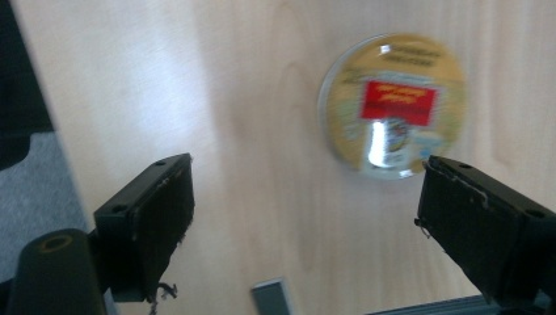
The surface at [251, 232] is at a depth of 17.1 centimeters.
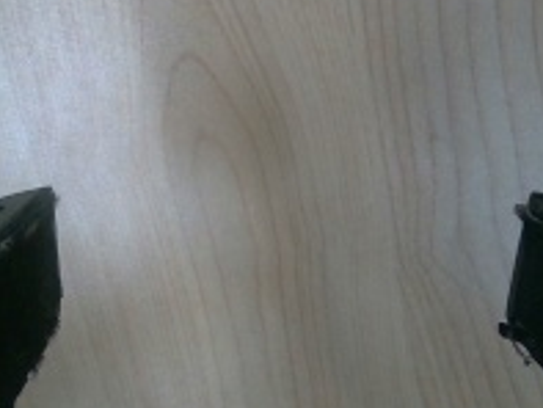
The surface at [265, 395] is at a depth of 18.0 centimeters.
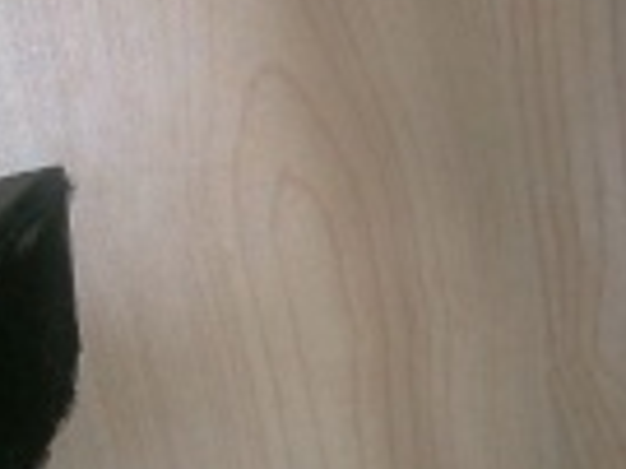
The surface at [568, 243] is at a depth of 20.0 centimeters.
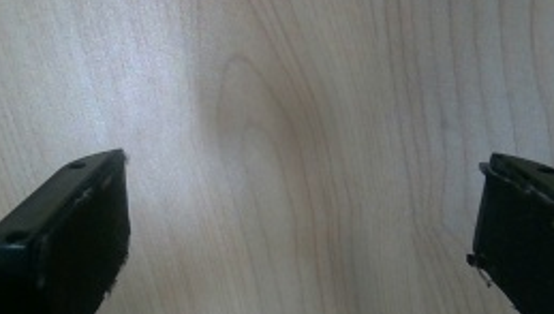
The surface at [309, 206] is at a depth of 15.6 centimeters.
